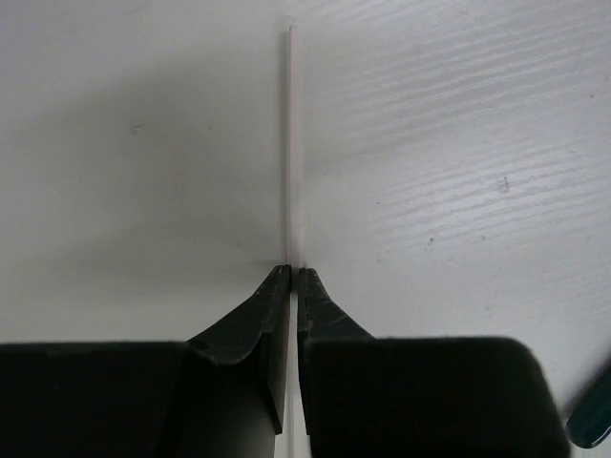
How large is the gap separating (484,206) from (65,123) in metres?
0.154

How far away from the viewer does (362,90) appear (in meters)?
0.123

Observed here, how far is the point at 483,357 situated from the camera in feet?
0.107

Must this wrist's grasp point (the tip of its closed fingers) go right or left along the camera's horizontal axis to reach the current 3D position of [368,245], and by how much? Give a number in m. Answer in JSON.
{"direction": "right", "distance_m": 0.030}

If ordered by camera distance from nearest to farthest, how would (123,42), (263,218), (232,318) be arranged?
(232,318) → (123,42) → (263,218)

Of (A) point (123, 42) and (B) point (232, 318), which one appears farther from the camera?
(A) point (123, 42)

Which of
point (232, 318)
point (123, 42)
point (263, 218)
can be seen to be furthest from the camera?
point (263, 218)

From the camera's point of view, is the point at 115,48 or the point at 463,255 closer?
the point at 115,48

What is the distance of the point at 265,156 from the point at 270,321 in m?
0.064

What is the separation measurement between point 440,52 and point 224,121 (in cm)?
7.4

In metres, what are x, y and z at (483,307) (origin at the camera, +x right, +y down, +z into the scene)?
(0.078, 0.033, 0.165)

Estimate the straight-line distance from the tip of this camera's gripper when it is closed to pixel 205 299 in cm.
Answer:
4.1

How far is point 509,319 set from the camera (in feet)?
0.553

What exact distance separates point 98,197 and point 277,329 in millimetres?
90

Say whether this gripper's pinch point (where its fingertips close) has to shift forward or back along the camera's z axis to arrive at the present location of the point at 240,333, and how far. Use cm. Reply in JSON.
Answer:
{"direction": "back", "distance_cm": 6.7}

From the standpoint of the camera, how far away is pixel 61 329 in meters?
0.166

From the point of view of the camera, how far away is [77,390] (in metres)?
0.031

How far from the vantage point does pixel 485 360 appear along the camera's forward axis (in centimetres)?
3.2

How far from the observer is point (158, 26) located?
0.372ft

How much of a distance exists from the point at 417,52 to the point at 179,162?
3.47 inches

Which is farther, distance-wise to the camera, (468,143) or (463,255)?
(463,255)

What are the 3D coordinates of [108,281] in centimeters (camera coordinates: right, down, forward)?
(-8.3, 1.9, 15.5)

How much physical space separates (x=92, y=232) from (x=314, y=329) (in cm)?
10.7

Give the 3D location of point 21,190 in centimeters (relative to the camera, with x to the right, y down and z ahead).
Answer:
(-10.6, -1.6, 13.6)

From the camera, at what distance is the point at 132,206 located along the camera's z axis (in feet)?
0.459

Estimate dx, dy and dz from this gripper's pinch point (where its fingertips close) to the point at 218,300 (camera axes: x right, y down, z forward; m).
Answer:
(-0.033, 0.012, 0.011)

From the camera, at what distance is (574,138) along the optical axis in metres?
0.132
